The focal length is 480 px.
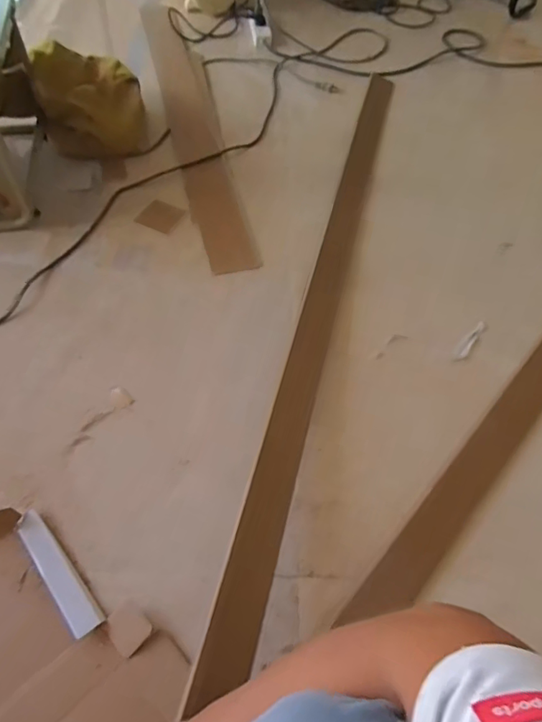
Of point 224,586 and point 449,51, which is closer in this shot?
point 224,586

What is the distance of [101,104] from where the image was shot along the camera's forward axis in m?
1.13

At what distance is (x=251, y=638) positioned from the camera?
0.56 metres

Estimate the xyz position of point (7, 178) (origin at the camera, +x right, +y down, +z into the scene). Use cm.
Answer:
(-51.3, -35.4, 93.3)

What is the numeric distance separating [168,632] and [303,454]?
0.971ft

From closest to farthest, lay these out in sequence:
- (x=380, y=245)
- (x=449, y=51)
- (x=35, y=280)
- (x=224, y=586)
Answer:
(x=224, y=586) → (x=35, y=280) → (x=380, y=245) → (x=449, y=51)

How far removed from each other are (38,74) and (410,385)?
105.8 cm

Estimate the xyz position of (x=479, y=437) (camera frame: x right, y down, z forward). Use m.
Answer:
(0.327, 0.121, 0.760)

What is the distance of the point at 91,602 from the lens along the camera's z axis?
0.61 metres

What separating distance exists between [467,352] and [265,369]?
0.36m

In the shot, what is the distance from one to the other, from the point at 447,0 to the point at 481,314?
1.33 m

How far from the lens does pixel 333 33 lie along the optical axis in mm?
1512

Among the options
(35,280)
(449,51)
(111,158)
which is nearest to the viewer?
(35,280)

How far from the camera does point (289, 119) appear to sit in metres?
1.27

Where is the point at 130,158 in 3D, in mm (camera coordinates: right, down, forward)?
(-331, -474, 1134)

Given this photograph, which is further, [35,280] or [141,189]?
[141,189]

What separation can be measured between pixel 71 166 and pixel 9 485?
29.29 inches

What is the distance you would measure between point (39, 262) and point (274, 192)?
1.691 feet

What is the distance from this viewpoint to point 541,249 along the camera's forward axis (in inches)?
41.12

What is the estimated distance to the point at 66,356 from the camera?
83.0 cm

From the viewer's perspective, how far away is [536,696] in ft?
0.70

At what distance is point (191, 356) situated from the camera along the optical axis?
2.804ft
